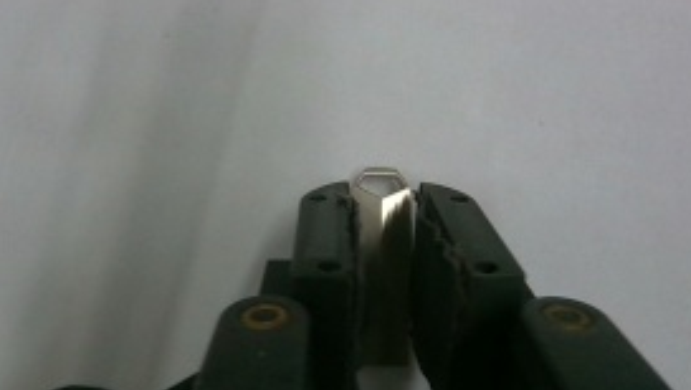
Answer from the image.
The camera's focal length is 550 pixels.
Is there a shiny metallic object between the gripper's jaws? Yes, a shiny metallic object is positioned between the jaws.
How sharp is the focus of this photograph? Somewhat soft and blurry
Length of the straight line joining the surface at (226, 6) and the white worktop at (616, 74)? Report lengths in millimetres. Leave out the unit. 86
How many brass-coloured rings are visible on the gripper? Two rings
